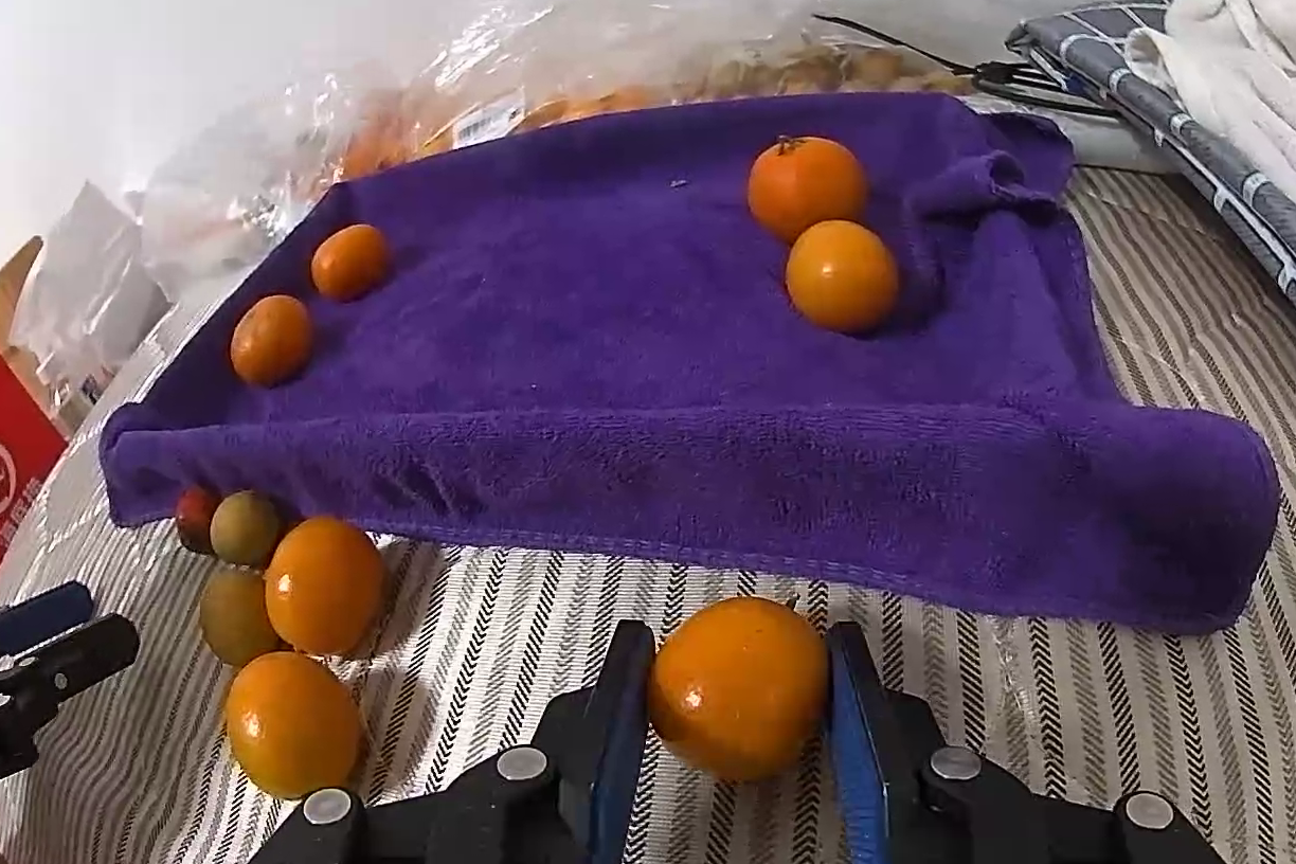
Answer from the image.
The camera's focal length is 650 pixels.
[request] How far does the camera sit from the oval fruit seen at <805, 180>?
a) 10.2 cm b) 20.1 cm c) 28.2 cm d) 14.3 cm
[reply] b) 20.1 cm
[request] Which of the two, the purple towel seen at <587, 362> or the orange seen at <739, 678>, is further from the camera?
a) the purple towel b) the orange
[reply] a) the purple towel
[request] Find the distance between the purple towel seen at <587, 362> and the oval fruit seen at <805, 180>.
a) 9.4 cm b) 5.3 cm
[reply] a) 9.4 cm
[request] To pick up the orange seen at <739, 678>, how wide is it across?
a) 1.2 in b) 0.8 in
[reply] a) 1.2 in
